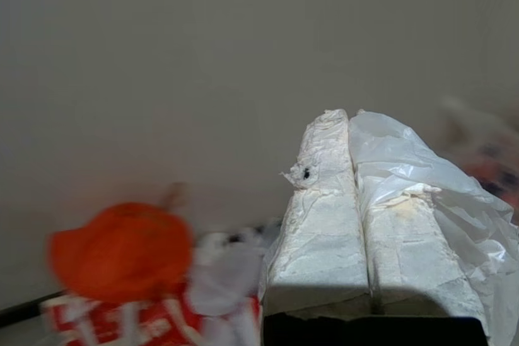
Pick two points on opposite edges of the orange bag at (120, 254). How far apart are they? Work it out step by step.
Real span ≈ 20.4 cm
Opposite edges: (115, 205), (126, 301)
Apparent span = √((126 − 115)² + (301 − 205)²) = 97 px
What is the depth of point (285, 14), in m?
0.73
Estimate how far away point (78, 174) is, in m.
0.82
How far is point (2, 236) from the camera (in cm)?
79.4
